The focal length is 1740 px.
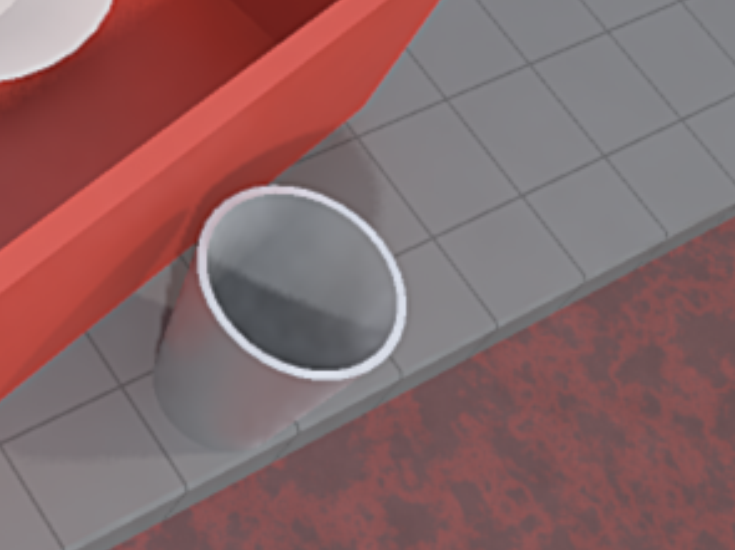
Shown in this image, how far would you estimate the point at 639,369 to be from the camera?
6.568 ft

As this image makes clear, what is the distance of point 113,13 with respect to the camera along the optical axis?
0.684 m

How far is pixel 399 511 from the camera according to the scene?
5.815 ft

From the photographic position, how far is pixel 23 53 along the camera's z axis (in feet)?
2.071

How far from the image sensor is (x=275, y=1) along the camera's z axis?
699mm
